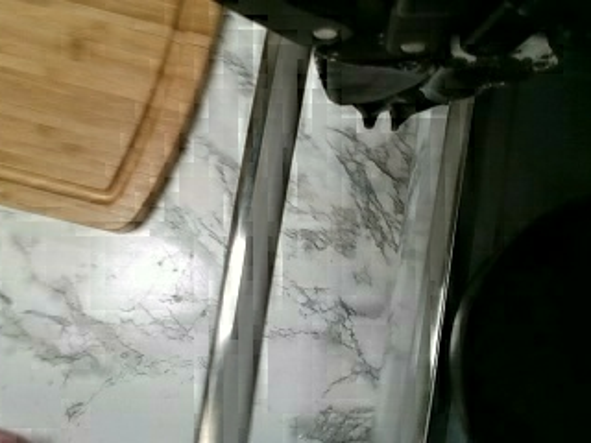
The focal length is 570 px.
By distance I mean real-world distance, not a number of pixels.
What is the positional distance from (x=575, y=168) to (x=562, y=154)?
1.1 cm

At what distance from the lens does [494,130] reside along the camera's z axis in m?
0.342

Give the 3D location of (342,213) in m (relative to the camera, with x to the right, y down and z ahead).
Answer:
(0.030, -0.005, 0.369)

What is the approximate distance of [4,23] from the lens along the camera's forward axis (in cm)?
35.1

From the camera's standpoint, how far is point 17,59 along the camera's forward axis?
0.350 meters

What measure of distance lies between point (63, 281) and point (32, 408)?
80mm

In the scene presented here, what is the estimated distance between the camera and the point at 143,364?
356mm

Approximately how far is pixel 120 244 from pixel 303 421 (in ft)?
0.525

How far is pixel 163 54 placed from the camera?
1.163 feet

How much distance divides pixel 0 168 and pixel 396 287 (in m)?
0.254

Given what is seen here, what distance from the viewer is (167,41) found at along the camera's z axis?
0.355 metres

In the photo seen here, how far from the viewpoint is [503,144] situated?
1.119 feet

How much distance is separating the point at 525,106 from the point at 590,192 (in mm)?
63

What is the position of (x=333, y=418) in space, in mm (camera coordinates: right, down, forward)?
(23, 122, 356)

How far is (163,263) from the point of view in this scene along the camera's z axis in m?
0.362

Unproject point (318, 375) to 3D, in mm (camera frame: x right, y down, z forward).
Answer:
(14, 97, 358)

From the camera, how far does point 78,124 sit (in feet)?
1.140

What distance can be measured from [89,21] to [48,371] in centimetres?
22.0
